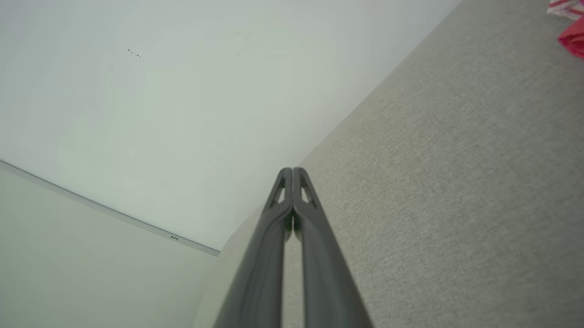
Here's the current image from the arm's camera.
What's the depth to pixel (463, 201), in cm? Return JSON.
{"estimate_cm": 17.3}
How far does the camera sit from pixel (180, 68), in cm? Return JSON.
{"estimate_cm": 61.7}
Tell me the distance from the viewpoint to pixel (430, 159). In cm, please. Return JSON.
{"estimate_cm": 21.7}
